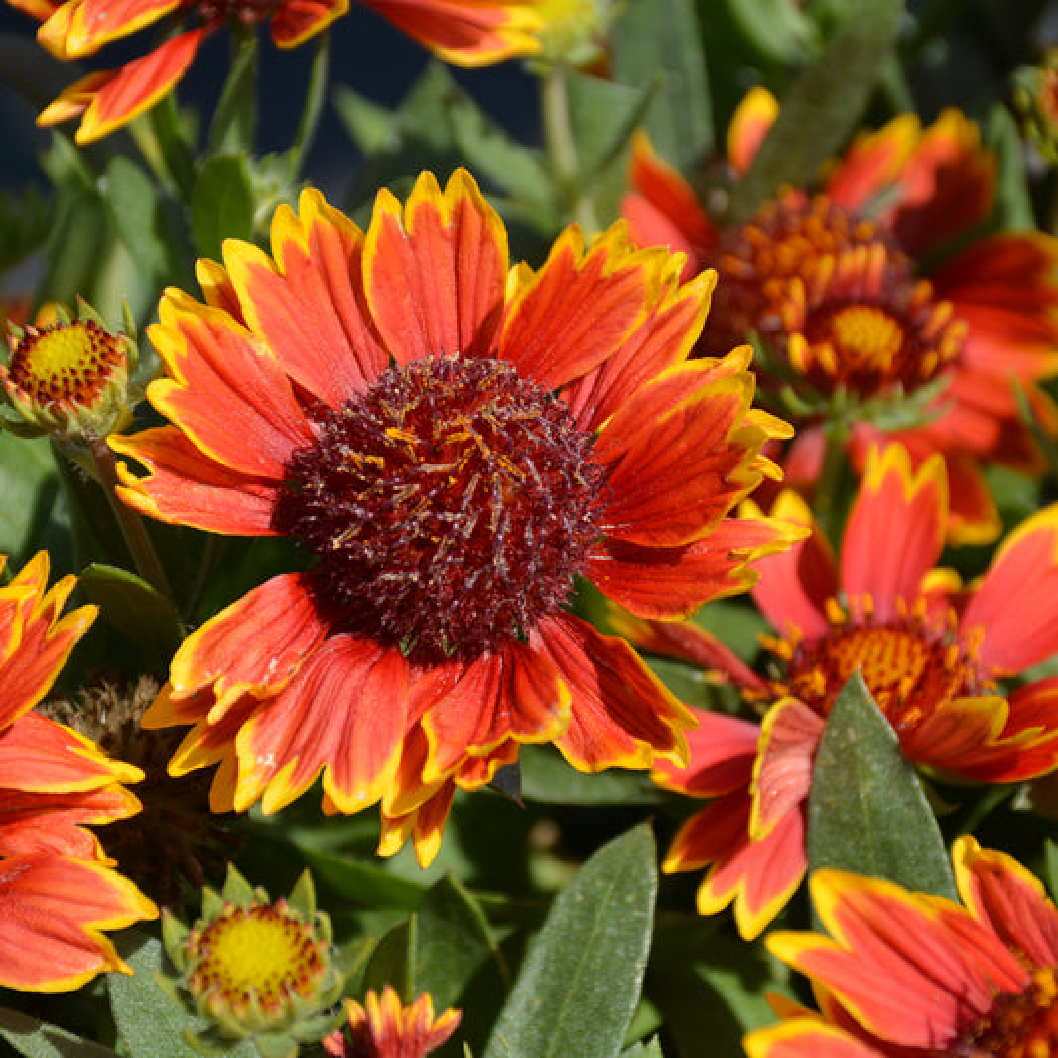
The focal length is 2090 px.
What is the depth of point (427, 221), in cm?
20.9
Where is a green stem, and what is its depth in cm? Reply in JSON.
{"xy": [128, 517], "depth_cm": 19.8}
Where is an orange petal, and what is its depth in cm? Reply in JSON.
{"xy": [310, 300], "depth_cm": 20.8}
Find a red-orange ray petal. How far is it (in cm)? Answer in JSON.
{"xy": [900, 959], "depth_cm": 19.1}
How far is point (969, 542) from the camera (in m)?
0.264
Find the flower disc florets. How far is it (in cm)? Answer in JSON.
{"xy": [443, 505], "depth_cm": 20.3}
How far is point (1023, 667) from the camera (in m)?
0.233
